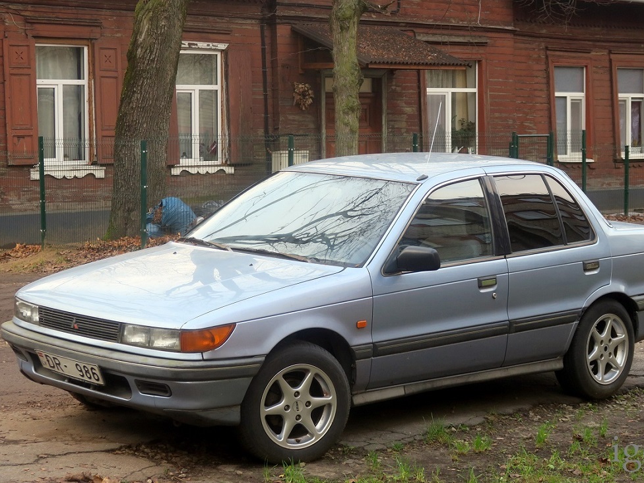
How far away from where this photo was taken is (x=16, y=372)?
6956 mm

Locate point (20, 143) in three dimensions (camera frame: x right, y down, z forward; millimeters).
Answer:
(-4964, -1615, 16018)

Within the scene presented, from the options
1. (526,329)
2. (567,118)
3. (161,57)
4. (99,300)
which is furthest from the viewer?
(567,118)

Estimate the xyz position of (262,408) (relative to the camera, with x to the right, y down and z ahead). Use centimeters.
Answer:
(-30, 83, 483)

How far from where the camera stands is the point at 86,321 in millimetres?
4861

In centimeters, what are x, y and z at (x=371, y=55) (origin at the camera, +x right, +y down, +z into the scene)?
(95, -354, 1849)

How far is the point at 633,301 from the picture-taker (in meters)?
6.64

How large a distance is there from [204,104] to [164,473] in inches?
569

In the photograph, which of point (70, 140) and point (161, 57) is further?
point (70, 140)

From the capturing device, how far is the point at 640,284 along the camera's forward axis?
22.0 ft

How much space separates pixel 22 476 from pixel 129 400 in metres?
0.60

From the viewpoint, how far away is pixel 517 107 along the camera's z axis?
905 inches

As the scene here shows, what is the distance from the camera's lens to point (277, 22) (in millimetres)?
18789

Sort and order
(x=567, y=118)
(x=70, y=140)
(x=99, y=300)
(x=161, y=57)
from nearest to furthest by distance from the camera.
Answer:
1. (x=99, y=300)
2. (x=161, y=57)
3. (x=70, y=140)
4. (x=567, y=118)

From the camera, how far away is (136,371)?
4.62 m

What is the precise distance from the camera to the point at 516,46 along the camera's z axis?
23072mm

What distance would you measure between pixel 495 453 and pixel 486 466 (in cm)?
27

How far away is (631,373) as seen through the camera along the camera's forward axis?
288 inches

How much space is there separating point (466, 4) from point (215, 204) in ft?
31.6

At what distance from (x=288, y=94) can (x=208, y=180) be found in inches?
171

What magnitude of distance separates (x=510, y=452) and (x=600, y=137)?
20.7 meters

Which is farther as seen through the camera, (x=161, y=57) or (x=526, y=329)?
(x=161, y=57)
